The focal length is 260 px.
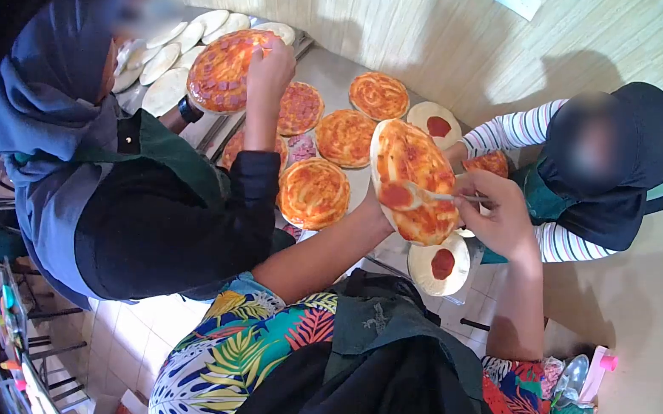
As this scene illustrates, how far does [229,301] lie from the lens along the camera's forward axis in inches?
11.11

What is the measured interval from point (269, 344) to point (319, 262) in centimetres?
15.0

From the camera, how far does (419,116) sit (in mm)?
776

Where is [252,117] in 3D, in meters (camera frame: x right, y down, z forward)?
(-0.109, -0.120, 0.328)

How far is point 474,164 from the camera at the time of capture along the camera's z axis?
31.29 inches

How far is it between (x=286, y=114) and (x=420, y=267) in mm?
604

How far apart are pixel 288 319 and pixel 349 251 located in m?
0.127

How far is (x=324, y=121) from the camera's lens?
77.7 centimetres

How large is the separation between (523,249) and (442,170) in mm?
197

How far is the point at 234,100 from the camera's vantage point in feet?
1.375

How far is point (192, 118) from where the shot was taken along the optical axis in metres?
0.464

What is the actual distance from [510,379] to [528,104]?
0.979 metres

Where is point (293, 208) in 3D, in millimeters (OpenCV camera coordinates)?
(-103, 4, 698)

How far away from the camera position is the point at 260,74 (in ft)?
1.045

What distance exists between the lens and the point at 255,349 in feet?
0.604

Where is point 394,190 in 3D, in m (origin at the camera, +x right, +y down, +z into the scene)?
(0.074, -0.020, 0.303)

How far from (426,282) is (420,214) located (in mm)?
439

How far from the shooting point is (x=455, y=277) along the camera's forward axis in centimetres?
69.5
